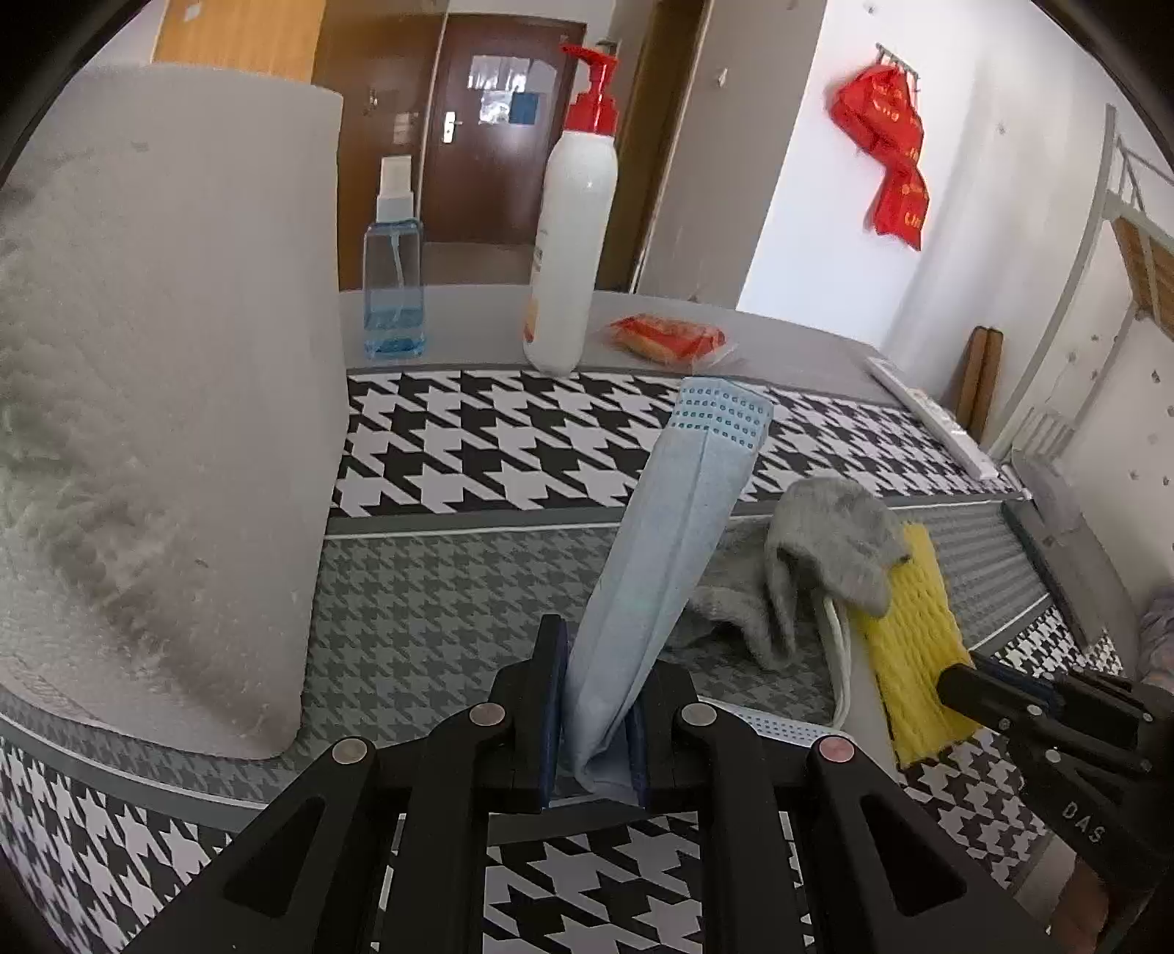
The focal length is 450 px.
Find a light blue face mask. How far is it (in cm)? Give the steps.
Location: (698, 468)
Edge pixels: (605, 566), (687, 596)
Apparent span = sqrt((687 - 605)^2 + (596 - 566)^2) = 87 px
True span ≈ 1.7 cm
Depth = focal length * true span / apparent span = 450 * 1.7 / 87 = 8.8 cm
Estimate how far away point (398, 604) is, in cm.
14.5
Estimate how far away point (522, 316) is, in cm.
32.4
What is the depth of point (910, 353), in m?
1.456
